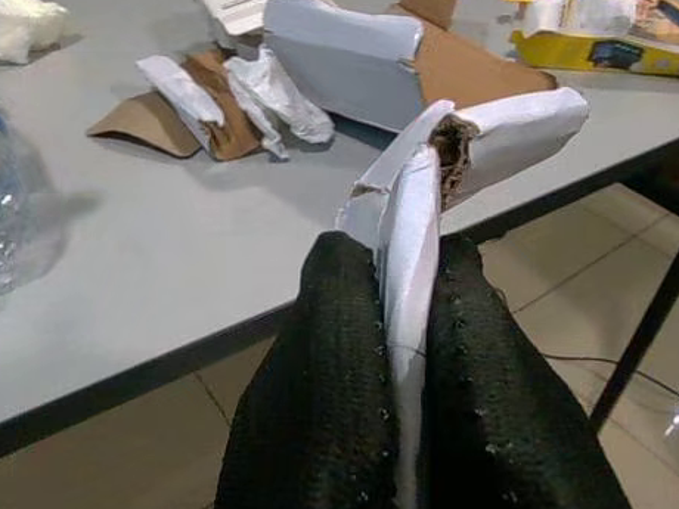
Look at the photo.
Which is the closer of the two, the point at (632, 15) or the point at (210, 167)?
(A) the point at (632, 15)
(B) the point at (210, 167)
B
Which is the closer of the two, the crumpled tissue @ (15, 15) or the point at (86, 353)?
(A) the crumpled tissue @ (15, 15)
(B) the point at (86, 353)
B
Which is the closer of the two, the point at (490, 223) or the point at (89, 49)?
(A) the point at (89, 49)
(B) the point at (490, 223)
B
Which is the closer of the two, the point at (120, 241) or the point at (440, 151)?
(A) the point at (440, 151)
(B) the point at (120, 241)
A
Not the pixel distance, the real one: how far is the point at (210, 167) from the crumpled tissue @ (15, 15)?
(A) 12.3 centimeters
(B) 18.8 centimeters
B
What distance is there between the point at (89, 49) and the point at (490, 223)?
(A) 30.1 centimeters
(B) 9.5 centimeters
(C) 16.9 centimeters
A
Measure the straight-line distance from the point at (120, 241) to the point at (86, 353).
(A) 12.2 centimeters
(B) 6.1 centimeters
B
